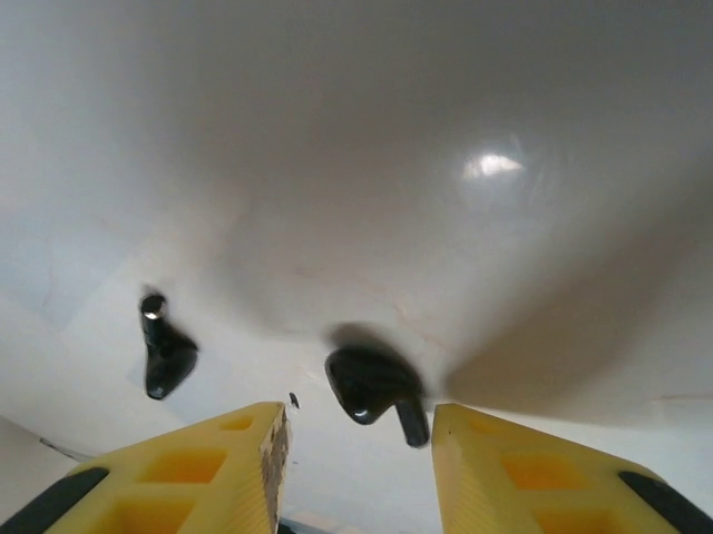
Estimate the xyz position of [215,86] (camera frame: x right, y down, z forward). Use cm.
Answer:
(-1.7, -2.2, 5.4)

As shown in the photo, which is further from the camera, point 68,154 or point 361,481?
point 361,481

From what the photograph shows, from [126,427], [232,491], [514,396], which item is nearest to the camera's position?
[232,491]

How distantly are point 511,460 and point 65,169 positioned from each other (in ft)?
0.303

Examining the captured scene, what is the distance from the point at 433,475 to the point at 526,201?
113 millimetres

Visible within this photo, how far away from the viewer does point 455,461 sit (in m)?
0.075

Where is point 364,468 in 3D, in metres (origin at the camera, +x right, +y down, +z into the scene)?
(0.004, 0.073, 0.156)

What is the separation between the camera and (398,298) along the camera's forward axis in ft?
0.242

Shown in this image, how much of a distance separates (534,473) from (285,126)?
0.216ft

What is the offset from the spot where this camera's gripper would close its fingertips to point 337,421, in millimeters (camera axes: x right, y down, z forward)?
(-6, 12, 35)

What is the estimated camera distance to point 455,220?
57 millimetres

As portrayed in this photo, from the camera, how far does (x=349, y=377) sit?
0.282 feet

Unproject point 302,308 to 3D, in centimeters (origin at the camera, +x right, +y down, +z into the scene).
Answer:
(-1.0, 0.9, 8.7)

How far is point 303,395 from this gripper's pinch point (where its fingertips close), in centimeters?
3.3

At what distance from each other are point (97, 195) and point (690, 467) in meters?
0.123

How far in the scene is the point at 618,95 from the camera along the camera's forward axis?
0.039m

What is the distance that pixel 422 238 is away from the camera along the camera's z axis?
6.1 cm

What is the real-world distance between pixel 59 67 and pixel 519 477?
3.66 inches

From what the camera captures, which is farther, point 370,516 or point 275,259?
point 370,516

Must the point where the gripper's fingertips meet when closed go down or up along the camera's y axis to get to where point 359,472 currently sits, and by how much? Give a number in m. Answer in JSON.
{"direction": "down", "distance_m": 0.043}

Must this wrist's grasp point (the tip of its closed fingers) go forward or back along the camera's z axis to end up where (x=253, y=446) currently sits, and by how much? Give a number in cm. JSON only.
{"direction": "back", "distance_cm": 2.3}

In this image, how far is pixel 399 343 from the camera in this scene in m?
0.084

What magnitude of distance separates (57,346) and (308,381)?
0.127 m

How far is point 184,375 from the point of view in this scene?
0.121m

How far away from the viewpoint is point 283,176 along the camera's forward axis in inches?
2.42

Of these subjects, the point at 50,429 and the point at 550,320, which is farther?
the point at 50,429

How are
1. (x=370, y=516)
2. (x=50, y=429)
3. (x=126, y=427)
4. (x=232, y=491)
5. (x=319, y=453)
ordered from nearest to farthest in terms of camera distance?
(x=232, y=491) → (x=319, y=453) → (x=370, y=516) → (x=126, y=427) → (x=50, y=429)
